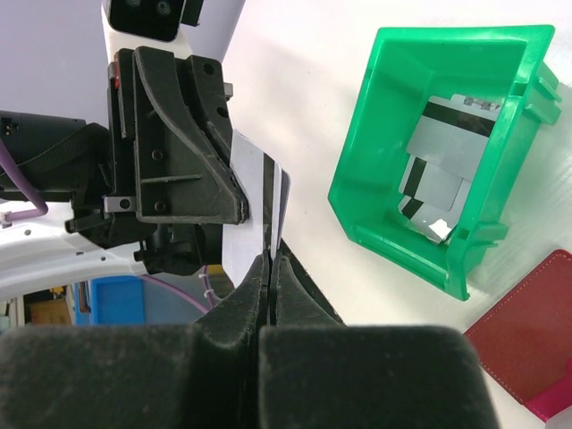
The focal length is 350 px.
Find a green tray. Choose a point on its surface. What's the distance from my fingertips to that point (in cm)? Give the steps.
Where the fingertips would meet: at (274, 262), depth ≈ 14.9 cm
Green tray: at (493, 64), depth ≈ 23.8 cm
Forward = object depth - fingertip depth = 23.8 - 14.9 = 8.9 cm
Right of the fingertips ≈ 14.7 cm
Down from the fingertips ≈ -12.4 cm
Straight-line distance = sqrt(forward^2 + right^2 + down^2) = sqrt(8.9^2 + 14.7^2 + (-12.4)^2) = 21.2 cm
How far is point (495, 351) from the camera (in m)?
0.260
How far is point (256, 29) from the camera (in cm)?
51.8
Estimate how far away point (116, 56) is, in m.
0.198
